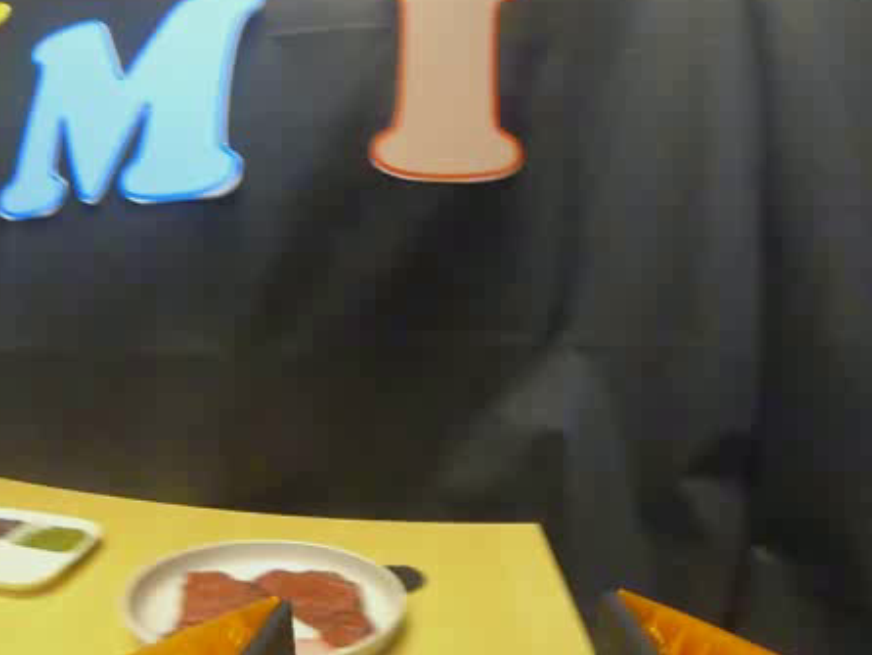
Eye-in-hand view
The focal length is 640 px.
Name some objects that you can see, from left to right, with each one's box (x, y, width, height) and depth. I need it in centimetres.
red meat slice: [172, 569, 96, 63], 41.3 cm
red meat slice: [256, 571, 119, 76], 42.4 cm

